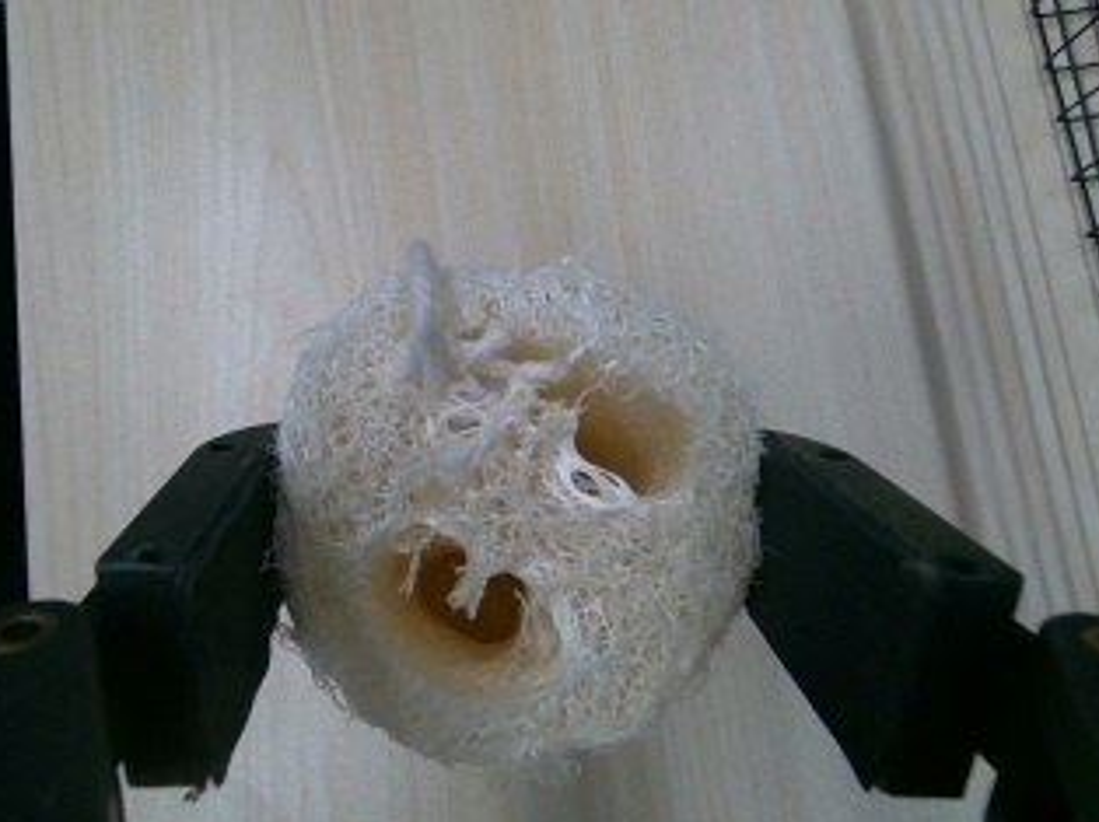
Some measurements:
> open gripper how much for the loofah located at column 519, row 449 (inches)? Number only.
2.0
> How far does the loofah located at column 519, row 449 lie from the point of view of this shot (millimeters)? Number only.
75
